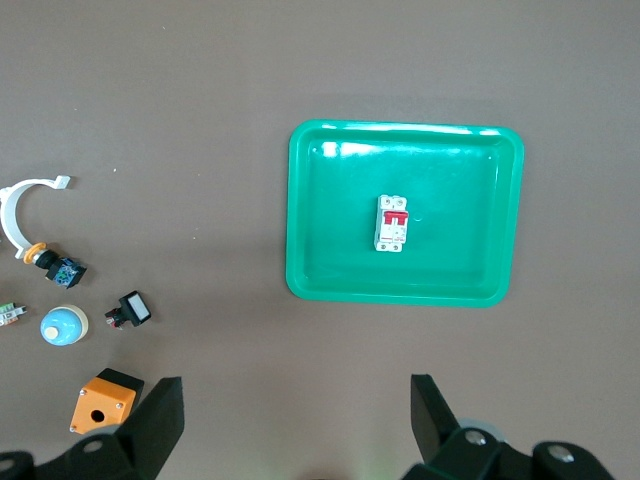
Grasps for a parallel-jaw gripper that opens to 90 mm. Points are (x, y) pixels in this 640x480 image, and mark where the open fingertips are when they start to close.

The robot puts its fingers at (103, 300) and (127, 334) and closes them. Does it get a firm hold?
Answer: Yes

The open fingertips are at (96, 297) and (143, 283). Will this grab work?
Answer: No

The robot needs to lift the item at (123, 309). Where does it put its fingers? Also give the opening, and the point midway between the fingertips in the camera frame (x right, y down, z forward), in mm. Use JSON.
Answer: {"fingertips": [[130, 281], [137, 330]], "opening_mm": 83, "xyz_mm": [-302, 104, 616]}

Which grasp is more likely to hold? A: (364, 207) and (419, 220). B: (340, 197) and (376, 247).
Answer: A

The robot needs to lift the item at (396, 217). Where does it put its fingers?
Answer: [[369, 222], [410, 224]]

